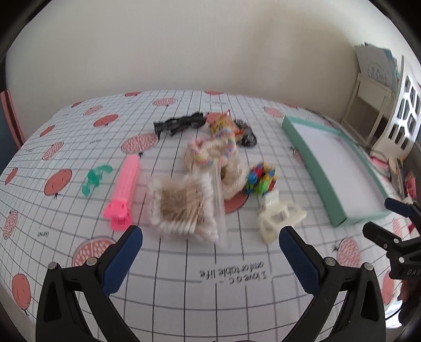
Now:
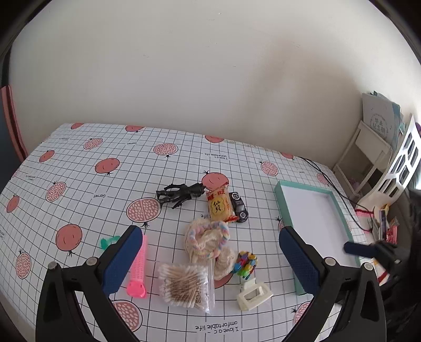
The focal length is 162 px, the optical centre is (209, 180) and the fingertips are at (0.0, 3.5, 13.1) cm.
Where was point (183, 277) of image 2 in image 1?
[178, 187]
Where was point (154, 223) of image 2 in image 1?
[150, 152]
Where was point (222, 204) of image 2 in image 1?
[226, 123]
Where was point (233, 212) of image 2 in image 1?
[239, 131]
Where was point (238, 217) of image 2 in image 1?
[246, 139]
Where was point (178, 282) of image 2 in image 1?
[171, 191]
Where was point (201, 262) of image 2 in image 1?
[204, 171]
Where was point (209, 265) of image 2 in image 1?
[215, 176]
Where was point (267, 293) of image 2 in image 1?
[297, 212]
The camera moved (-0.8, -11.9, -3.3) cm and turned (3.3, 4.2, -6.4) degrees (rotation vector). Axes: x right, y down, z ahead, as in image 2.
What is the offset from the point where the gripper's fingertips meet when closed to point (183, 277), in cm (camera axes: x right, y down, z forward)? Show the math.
Match in image 1: (178, 187)
Lens distortion: too large to triangulate
Depth ≈ 19.5 cm
Right of the camera ≈ -3.7 cm
Down from the camera ≈ 13.5 cm
From the fingertips = (right, down, depth) - fingertips = (-3.7, 13.5, 19.5) - (0.0, 3.5, 13.1) = (-3.7, 10.0, 6.4) cm
Between the fingers? no
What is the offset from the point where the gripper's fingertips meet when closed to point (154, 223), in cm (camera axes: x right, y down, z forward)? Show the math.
Match in image 1: (150, 152)
Lens distortion: too large to triangulate
Depth ≈ 26.7 cm
Right of the camera ≈ -9.8 cm
Down from the camera ≈ 7.6 cm
From the fingertips = (right, down, depth) - fingertips = (-9.8, 7.6, 26.7) - (0.0, 3.5, 13.1) = (-9.8, 4.1, 13.6) cm
Between the fingers? no
